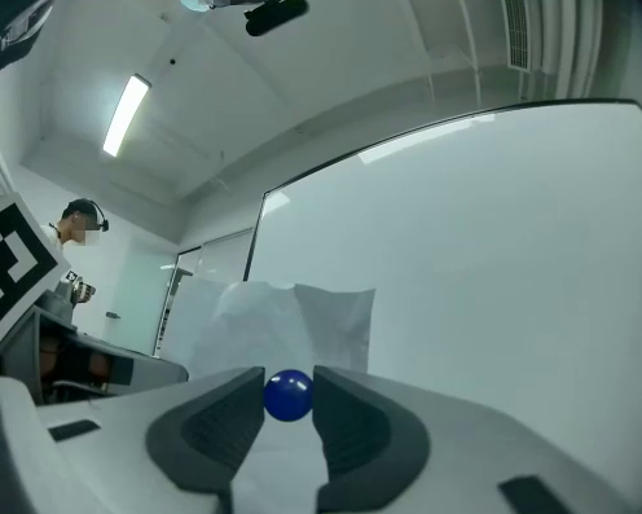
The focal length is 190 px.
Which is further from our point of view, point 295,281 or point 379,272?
point 295,281

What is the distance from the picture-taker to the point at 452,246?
0.296 m

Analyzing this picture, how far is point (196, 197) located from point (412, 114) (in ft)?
11.358

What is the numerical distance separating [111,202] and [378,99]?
13.034 ft

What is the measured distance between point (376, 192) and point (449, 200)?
6.12 inches

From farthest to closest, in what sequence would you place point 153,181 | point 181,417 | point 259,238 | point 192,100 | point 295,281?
1. point 153,181
2. point 192,100
3. point 259,238
4. point 295,281
5. point 181,417

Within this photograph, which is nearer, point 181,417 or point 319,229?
point 181,417

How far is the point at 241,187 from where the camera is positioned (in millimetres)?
2779

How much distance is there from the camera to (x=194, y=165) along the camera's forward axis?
2.402 metres

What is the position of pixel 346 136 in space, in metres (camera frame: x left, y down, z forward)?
(-0.327, -1.414, 2.154)

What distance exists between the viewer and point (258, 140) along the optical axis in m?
2.184

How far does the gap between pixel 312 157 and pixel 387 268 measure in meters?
2.282

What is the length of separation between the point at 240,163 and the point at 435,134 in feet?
8.961

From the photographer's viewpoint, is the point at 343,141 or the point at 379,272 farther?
the point at 343,141

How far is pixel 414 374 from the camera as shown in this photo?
0.240 metres

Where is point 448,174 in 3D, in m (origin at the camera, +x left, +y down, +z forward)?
(-0.256, -0.165, 0.354)

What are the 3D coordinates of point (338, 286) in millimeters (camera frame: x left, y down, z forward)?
(-34, 56, 372)

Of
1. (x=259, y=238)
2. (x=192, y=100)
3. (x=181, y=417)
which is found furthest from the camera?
(x=192, y=100)

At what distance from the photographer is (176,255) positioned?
3059 mm

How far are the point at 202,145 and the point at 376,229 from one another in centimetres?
281.0

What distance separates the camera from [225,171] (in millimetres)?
2613

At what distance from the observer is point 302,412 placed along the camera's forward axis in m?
0.093

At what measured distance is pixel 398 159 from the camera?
1.436 ft
